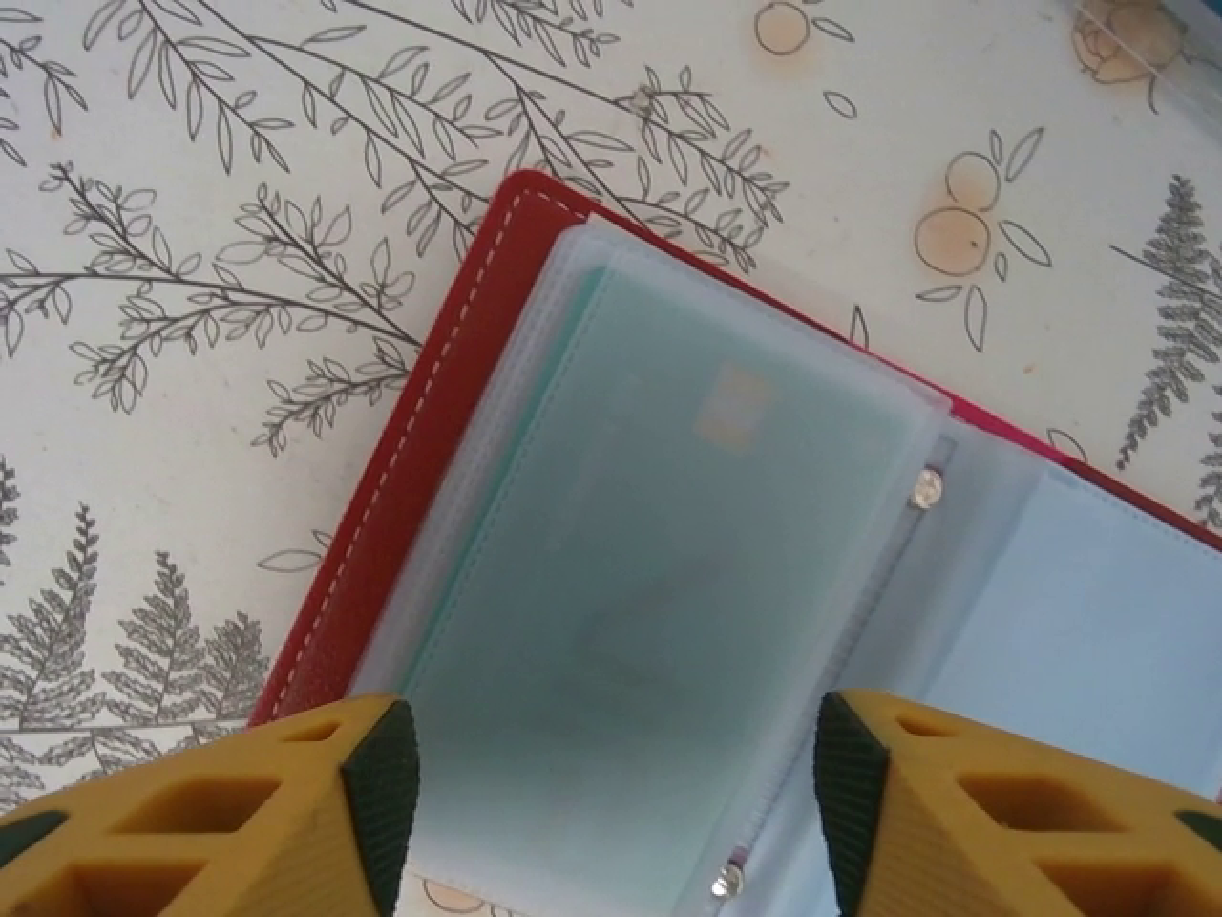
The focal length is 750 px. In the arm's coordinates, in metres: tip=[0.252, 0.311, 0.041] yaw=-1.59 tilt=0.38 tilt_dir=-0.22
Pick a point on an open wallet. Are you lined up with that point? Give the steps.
Open wallet: at (430, 497)
Where the gripper would land: (607, 674)
Error right in the picture ≈ -0.027 m
Error up in the picture ≈ 0.026 m
Picture right, in the arm's axes = (cos(yaw), sin(yaw)) = (cos(-1.59), sin(-1.59)) = (-0.019, -1.000)
Picture up, in the arm's axes = (-sin(yaw), cos(yaw)) = (1.000, -0.019)
Move = error right × picture right + error up × picture up = -0.027 × (-0.019, -1.000) + 0.026 × (1.000, -0.019) = (0.027, 0.027) m
Goal = tip + move = (0.252, 0.311) + (0.027, 0.027) = (0.279, 0.338) m
Distance to move = √(0.027² + 0.027²) = 0.038 m
Lined up (within 0.02 m)? 0.038 ≥ 0.02, so no
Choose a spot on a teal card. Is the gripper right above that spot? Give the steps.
Teal card: at (652, 574)
Where the gripper would land: (607, 674)
Error right in the picture ≈ 0.007 m
Error up in the picture ≈ 0.015 m
Picture right, in the arm's axes = (cos(yaw), sin(yaw)) = (cos(-1.59), sin(-1.59)) = (-0.019, -1.000)
Picture up, in the arm's axes = (-sin(yaw), cos(yaw)) = (1.000, -0.019)
Move = error right × picture right + error up × picture up = 0.007 × (-0.019, -1.000) + 0.015 × (1.000, -0.019) = (0.015, -0.007) m
Goal = tip + move = (0.252, 0.311) + (0.015, -0.007) = (0.267, 0.304) m
Distance to move = √(0.015² + (-0.007)²) = 0.017 m
Lined up (within 0.02 m)? 0.017 < 0.02, so yes
